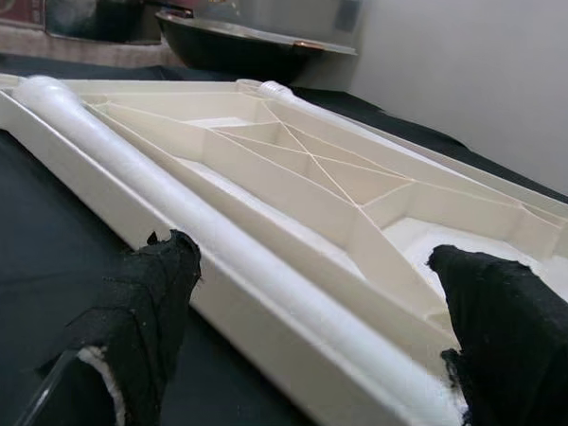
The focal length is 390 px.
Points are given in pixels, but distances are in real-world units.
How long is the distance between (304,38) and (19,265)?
667mm

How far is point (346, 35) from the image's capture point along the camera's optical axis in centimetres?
77.5

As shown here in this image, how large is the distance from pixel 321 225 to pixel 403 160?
0.152m

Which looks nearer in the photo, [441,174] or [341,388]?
[341,388]

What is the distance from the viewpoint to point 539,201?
11.71 inches

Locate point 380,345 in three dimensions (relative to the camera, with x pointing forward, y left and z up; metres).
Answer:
(0.125, -0.032, -0.043)

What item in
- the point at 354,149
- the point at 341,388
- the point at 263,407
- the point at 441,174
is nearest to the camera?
the point at 341,388

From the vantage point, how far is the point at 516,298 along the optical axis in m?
0.070

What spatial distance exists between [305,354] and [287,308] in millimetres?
16

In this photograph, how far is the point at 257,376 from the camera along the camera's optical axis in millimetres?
151

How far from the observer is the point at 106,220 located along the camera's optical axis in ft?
0.715

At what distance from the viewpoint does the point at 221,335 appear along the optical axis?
0.519 ft

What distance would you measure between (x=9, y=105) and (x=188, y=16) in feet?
2.146

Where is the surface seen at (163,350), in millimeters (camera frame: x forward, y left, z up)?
(77, 24, -28)

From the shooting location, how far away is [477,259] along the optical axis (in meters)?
0.086

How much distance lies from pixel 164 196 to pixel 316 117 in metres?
0.268

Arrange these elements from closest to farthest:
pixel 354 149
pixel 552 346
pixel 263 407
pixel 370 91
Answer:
pixel 552 346, pixel 263 407, pixel 354 149, pixel 370 91

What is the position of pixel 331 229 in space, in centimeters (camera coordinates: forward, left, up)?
(21.2, -2.7, -0.9)

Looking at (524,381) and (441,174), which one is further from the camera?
(441,174)

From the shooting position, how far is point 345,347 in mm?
123

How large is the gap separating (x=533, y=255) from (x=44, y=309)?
11.83 inches

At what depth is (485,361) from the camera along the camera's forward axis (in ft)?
0.258

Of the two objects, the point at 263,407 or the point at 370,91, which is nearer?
the point at 263,407
